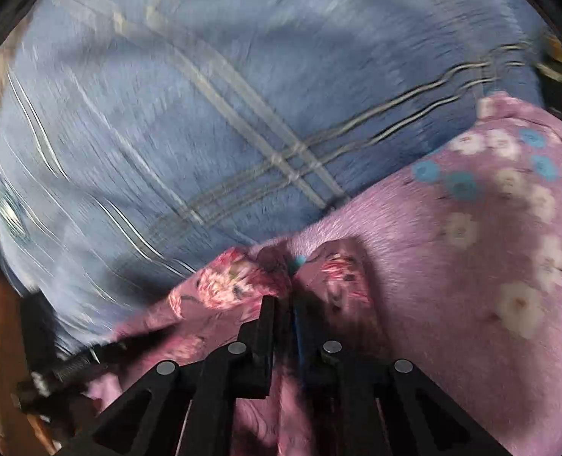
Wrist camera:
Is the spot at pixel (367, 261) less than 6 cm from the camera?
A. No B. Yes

A. No

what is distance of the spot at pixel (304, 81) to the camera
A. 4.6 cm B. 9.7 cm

B. 9.7 cm

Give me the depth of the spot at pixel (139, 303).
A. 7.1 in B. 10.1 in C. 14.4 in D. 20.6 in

B. 10.1 in

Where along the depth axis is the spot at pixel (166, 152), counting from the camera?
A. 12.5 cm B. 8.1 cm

A. 12.5 cm

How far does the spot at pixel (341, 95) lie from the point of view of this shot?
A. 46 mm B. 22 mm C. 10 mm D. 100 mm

D. 100 mm

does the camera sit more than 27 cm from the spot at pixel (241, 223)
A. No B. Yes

A. No

